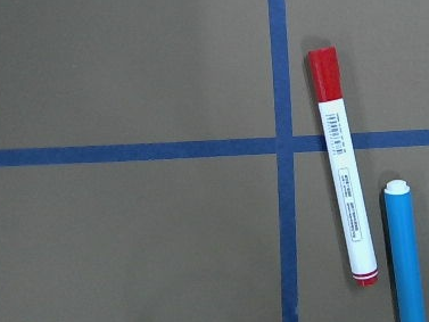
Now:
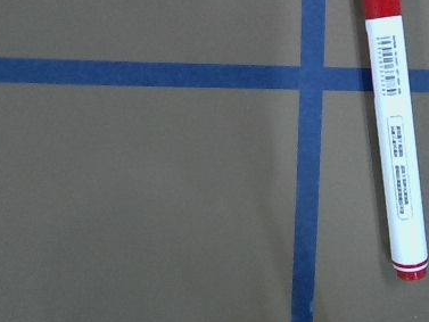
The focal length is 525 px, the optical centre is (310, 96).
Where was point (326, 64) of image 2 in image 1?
[294, 134]
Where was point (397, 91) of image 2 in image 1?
[343, 151]
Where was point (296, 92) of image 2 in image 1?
[274, 155]
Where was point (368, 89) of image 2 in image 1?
[324, 150]
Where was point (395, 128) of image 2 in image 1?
[344, 176]
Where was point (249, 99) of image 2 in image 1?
[242, 162]
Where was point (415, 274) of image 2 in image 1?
[369, 281]
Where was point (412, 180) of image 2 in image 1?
[360, 212]
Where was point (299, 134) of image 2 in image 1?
[279, 185]
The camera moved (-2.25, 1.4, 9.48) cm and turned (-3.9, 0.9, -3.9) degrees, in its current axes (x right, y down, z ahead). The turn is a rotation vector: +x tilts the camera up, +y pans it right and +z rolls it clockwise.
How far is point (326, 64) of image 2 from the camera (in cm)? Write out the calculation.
In image 1: (294, 134)
Lens distortion: small
Corrected for the turn = (294, 134) rotated by (3.9, -0.9, 3.9) degrees = (284, 97)
Disparity in x = 284 - 326 = -42 px
Pixels from centre = 284 - 310 = -26 px
Depth = (focal length · move right - pixels from centre · move ahead) / disparity = (525 · (-2.25) - (-26) · 9.48) / (-42) = (-1181.25 - (-246.48)) / (-42) = -934.77 / (-42) = 22.3 cm
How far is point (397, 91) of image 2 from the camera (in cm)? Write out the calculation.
In image 1: (343, 151)
Lens distortion: small
Corrected for the turn = (343, 151) rotated by (3.9, -0.9, 3.9) degrees = (332, 117)
Disparity in x = 332 - 397 = -65 px
Pixels from centre = 332 - 310 = 22 px
Depth = (focal length · move right - pixels from centre · move ahead) / disparity = (525 · (-2.25) - 22 · 9.48) / (-65) = (-1181.25 - 208.56) / (-65) = -1389.81 / (-65) = 21.4 cm
